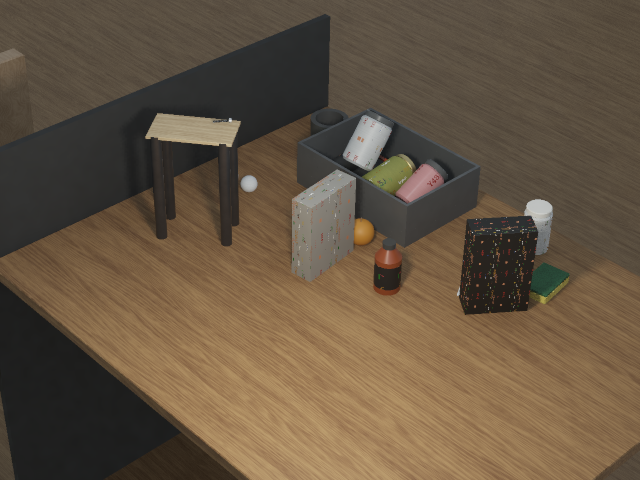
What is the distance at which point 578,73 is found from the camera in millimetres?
5731

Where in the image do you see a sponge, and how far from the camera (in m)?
(547, 282), 3.007 m

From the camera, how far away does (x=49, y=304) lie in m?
2.954

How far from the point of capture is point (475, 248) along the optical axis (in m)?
2.842

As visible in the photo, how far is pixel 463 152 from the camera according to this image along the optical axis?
17.031 ft

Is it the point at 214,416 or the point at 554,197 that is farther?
the point at 554,197

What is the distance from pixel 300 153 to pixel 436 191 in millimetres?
382

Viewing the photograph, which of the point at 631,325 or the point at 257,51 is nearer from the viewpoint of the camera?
the point at 631,325

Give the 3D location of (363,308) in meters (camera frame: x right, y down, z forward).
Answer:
(0.098, 0.154, 2.962)

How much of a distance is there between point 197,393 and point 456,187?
869 millimetres

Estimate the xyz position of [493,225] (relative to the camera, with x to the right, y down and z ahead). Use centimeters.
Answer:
(37.5, -3.1, 285.1)

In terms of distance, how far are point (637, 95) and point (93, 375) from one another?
9.845 feet

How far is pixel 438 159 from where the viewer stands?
3320 millimetres

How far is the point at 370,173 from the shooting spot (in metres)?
3.245

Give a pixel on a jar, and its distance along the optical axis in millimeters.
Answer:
(422, 181), 3204 millimeters

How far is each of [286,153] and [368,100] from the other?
6.814 ft

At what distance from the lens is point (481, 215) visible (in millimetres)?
3266

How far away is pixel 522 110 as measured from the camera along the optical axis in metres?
5.464

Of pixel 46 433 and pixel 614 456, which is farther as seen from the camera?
pixel 46 433
